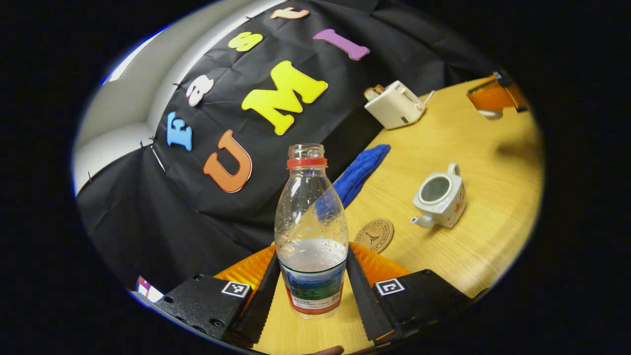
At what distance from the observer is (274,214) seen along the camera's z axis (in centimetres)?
72.6

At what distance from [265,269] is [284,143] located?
0.602 meters

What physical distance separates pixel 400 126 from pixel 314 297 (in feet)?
2.049

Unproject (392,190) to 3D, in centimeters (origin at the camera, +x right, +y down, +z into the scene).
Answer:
(16.2, 2.3, 30.0)

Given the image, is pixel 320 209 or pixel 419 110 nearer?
pixel 320 209

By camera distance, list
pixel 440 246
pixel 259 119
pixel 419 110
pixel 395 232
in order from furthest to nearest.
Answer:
pixel 259 119
pixel 419 110
pixel 395 232
pixel 440 246

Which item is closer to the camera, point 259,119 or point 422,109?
point 422,109

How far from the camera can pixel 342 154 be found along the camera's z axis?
645 mm

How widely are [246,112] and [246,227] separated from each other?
0.658 metres

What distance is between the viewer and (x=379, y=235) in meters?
0.217

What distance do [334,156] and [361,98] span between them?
1.035ft

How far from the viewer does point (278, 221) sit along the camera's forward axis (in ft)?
0.359

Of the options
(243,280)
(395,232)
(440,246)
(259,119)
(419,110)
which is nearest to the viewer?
(243,280)

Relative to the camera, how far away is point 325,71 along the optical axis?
1.748 feet

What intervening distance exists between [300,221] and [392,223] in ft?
0.611

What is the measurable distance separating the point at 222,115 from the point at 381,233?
2.765 ft

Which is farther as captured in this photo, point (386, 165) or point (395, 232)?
point (386, 165)

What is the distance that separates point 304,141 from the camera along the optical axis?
62.2cm

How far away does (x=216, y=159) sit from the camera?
2.227 ft

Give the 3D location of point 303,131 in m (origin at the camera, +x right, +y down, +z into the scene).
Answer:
(-0.047, -0.227, 0.616)

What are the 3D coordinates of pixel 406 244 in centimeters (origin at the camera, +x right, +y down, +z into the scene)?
(11.9, 9.4, 16.5)

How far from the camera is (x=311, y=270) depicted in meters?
0.095

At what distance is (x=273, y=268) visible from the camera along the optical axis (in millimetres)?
99
